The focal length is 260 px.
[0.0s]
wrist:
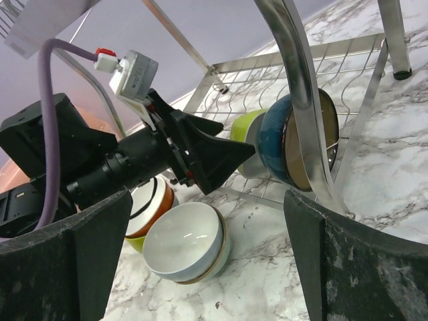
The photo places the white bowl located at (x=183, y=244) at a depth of 39.8 centimeters.
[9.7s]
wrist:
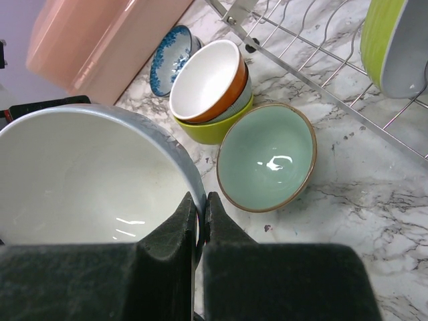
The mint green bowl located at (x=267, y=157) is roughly 11.8 centimeters across.
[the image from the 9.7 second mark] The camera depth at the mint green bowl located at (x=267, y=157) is 33.7 centimeters.
